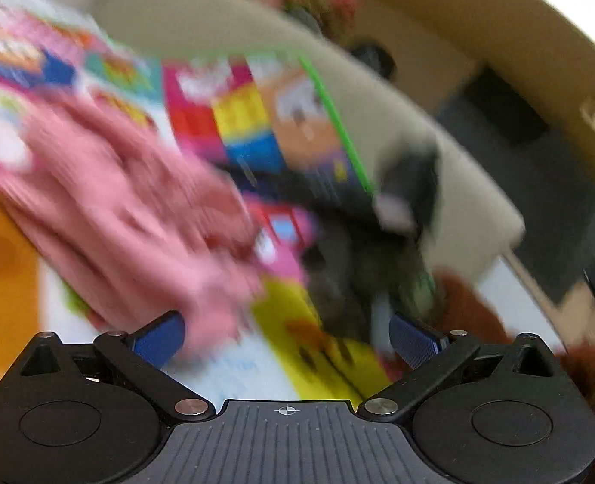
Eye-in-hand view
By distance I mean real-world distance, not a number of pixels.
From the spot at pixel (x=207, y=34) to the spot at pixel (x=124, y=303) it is 73.0 centimeters.
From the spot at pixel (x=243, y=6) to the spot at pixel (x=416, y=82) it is 67.5 centimeters.
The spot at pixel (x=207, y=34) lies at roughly 63.7 centimeters from the camera.
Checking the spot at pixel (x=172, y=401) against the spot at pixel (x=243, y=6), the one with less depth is the spot at pixel (x=172, y=401).
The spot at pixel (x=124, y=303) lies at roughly 16.0 centimeters from the camera.
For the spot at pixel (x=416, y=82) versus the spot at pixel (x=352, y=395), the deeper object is the spot at pixel (x=416, y=82).
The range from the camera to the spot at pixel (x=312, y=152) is 53.3 centimeters.
